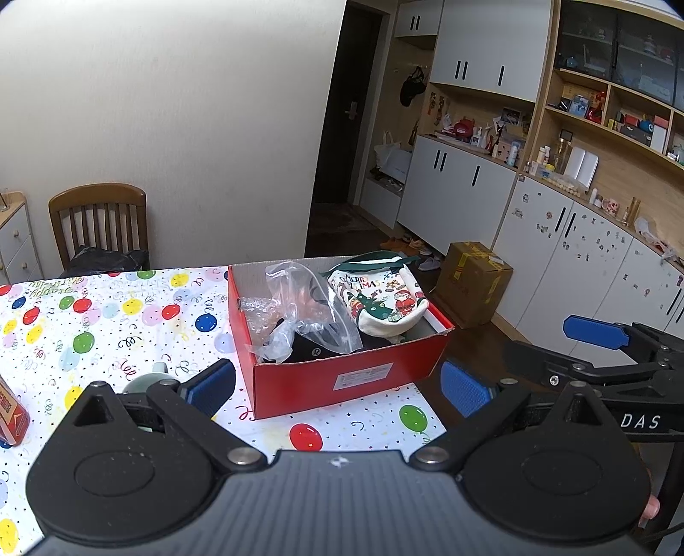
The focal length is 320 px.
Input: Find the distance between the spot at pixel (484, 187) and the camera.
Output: roughly 74.5in
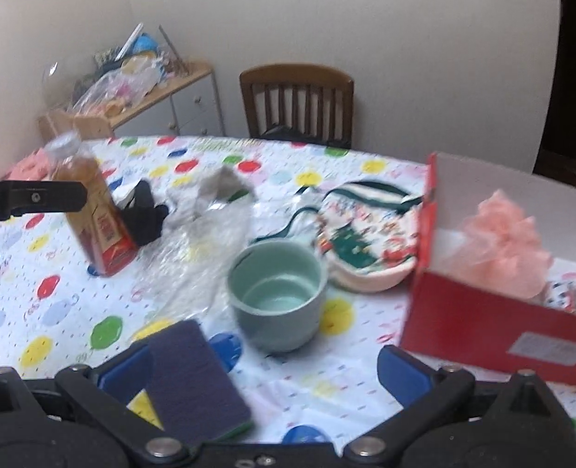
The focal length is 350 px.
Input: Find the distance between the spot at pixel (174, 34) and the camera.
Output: roughly 47.5in
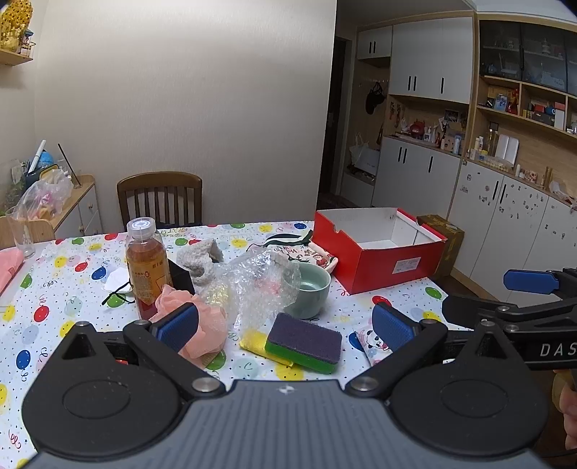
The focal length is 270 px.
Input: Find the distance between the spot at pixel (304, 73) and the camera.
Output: roughly 50.7in
